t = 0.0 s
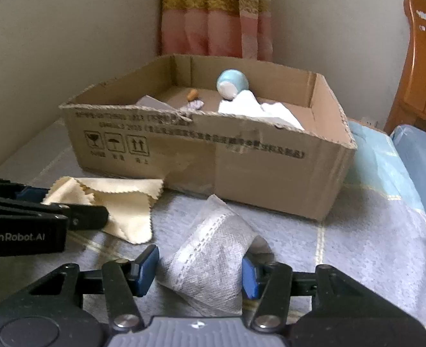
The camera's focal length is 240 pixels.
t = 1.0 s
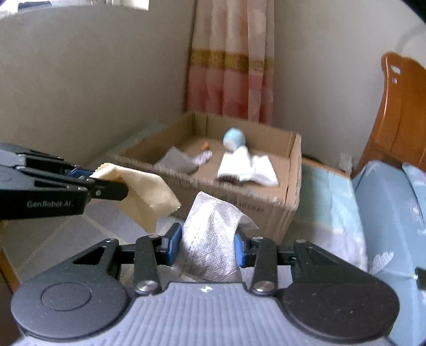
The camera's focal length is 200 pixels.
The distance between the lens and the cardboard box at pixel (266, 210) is 214 mm.
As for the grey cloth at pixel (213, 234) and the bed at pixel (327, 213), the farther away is the bed.
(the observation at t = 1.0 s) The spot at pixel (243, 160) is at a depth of 353 mm.
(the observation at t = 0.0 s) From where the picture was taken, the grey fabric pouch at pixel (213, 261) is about 120 mm away.
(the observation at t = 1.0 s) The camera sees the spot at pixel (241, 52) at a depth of 601 mm.
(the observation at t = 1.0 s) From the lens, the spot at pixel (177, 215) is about 282 mm away.
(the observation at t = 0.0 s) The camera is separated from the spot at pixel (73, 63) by 367 mm.
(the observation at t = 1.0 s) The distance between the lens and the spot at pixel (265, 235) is 237 mm.
